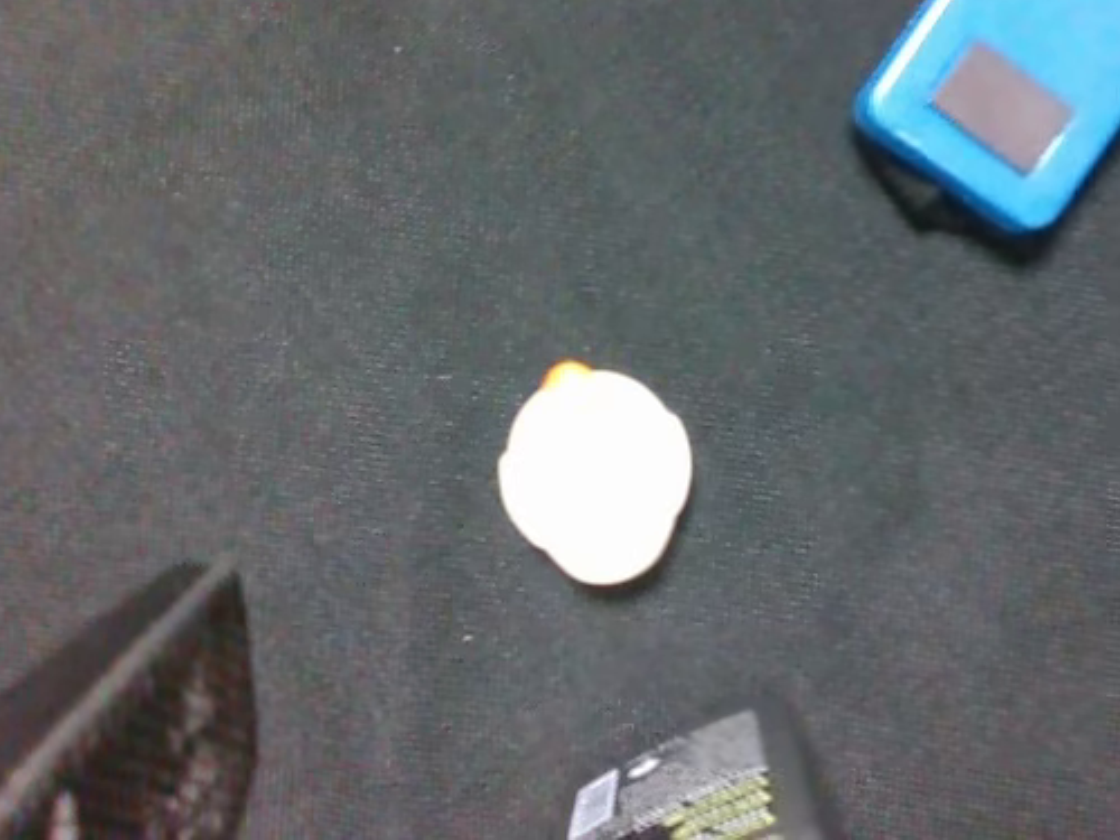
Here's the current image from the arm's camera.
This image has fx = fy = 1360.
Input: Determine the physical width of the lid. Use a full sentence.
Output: In reality, the lid is 46 mm wide.
